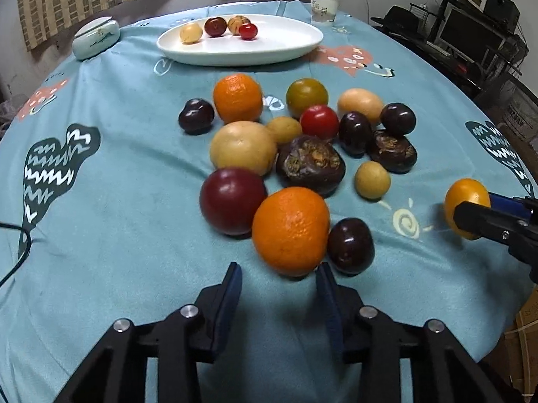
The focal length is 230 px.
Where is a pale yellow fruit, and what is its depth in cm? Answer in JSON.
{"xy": [246, 145], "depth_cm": 14.0}
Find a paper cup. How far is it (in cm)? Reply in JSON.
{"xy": [321, 15], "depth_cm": 39.0}
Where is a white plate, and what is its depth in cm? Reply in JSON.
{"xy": [283, 39], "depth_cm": 31.8}
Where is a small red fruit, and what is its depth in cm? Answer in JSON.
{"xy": [319, 120], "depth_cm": 16.8}
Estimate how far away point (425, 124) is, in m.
0.221
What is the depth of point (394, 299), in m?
0.119
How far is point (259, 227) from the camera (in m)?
0.108
